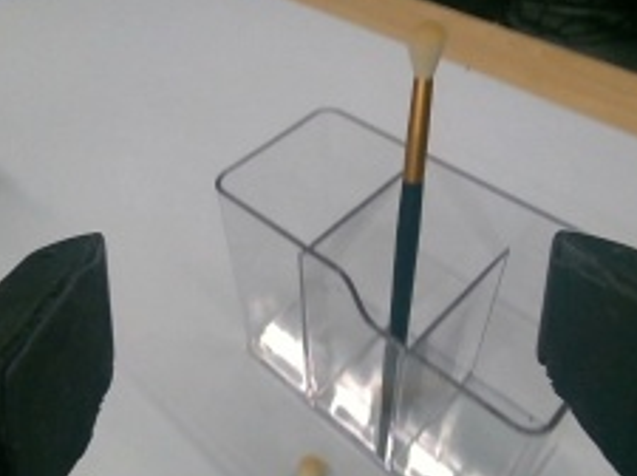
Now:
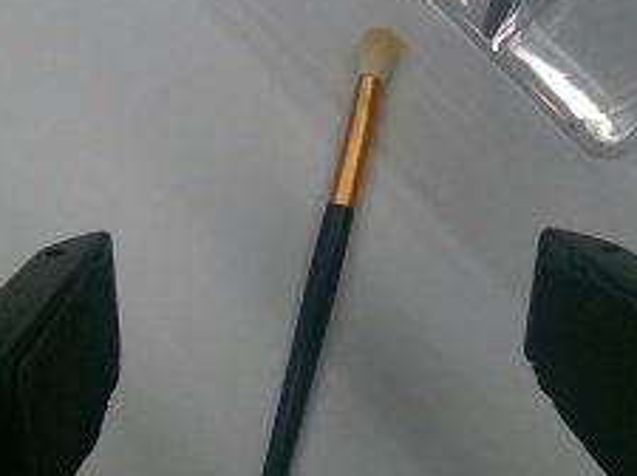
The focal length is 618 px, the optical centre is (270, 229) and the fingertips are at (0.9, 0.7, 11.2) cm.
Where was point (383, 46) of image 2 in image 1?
[313, 467]
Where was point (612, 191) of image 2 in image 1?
out of view
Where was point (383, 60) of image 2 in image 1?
out of view
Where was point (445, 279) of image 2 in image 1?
out of view
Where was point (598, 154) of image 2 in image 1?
out of view
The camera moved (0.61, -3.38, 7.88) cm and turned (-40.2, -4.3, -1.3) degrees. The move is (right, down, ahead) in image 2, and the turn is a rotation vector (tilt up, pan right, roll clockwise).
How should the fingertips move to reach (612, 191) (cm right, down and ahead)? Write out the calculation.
Match in image 1: out of view, so can't triangulate
Depth by eye ≈ 15.7 cm
Right of the camera = (x - centre x) * depth / focal length = (612 - 270) * 15.7 / 618 = 8.7 cm
Down from the camera = (y - centre y) * depth / focal length = (191 - 229) * 15.7 / 618 = -1.0 cm
From the fingertips = (right, down, depth) - fingertips = (8.7, -1.0, 15.7) - (0.9, 0.7, 11.2) = (7.8, -1.7, 4.5) cm
Would the fingertips close on that exact spot? no
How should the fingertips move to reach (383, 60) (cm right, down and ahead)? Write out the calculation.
Match in image 1: out of view, so can't triangulate
Depth by eye ≈ 15.9 cm
Right of the camera = (x - centre x) * depth / focal length = (383 - 270) * 15.9 / 618 = 2.9 cm
Down from the camera = (y - centre y) * depth / focal length = (60 - 229) * 15.9 / 618 = -4.3 cm
From the fingertips = (right, down, depth) - fingertips = (2.9, -4.3, 15.9) - (0.9, 0.7, 11.2) = (2.0, -5.0, 4.7) cm
Would the fingertips close on that exact spot? no
